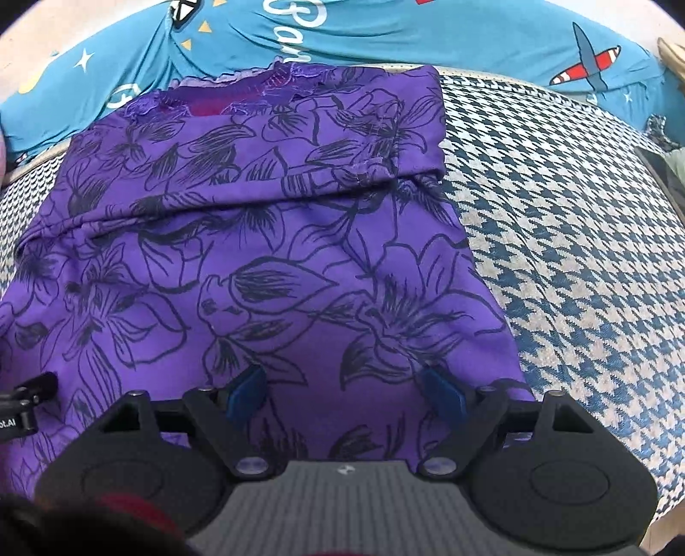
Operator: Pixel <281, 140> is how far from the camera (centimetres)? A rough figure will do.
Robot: Somewhere near 23 cm.
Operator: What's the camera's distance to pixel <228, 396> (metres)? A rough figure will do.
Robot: The camera is 0.09 m from pixel <228, 396>.
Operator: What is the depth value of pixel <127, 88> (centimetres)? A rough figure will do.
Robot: The camera is 33 cm from pixel <127, 88>.
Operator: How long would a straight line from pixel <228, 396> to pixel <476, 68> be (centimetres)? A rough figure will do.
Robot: Roughly 49 cm.
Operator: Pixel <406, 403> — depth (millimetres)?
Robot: It's about 147 mm away.
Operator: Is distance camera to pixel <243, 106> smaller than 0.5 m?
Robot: yes
